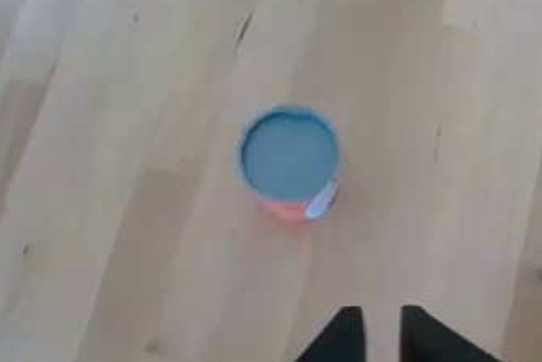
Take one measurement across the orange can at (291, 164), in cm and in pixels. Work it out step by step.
Physical size: about 5.9 cm
Endpoints: (239, 164), (338, 164)
Size in pixels = 338 - 239 = 99 px
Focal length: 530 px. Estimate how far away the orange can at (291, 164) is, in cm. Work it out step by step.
Depth = focal length * physical size / size in pixels = 530 * 5.9 / 99 = 31.6 cm
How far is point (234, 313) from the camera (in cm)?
37.0
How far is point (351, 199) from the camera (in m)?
0.381
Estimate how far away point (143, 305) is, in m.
0.375
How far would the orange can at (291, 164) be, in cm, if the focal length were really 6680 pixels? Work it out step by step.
Depth = focal length * physical size / size in pixels = 6680 * 5.9 / 99 = 398.1 cm
